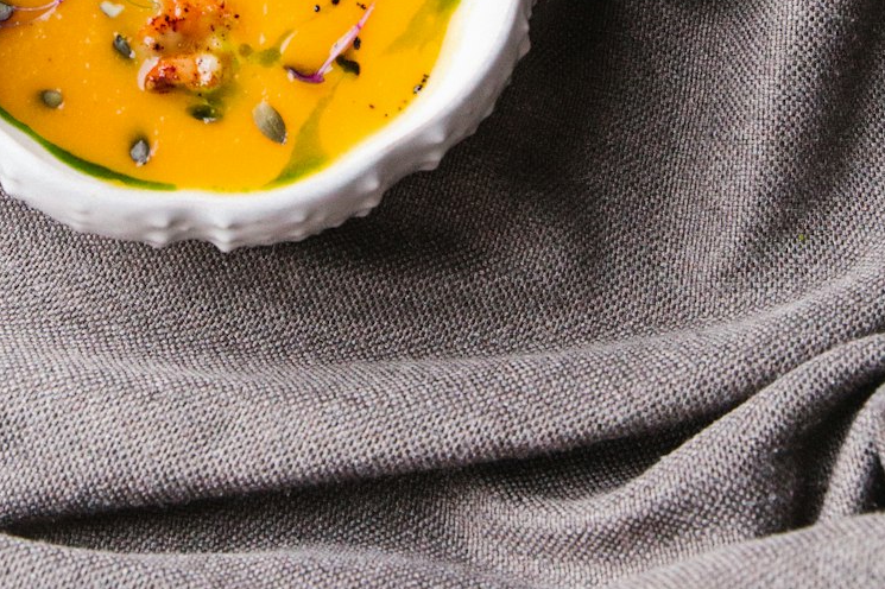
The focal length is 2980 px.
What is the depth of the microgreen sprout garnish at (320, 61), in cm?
86.4
